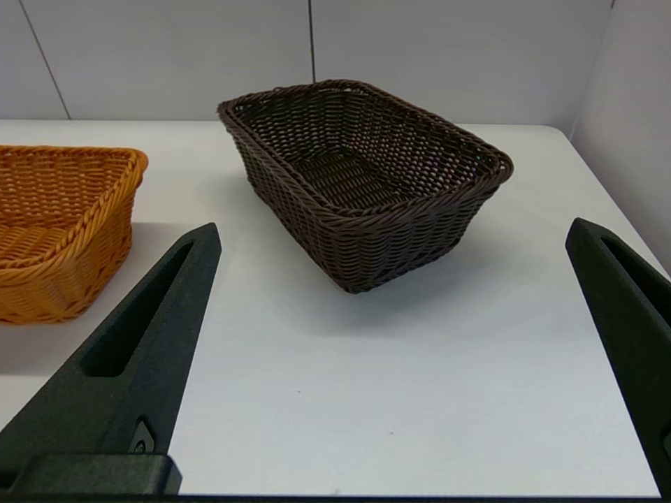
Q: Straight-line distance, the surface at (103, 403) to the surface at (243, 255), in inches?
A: 14.3 in.
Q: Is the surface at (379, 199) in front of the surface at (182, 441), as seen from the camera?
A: Nope.
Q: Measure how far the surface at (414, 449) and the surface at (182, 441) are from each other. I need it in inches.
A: 5.7 in.
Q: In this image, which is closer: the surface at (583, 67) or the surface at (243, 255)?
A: The surface at (243, 255).
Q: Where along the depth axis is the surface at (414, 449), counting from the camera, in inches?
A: 10.6 in.
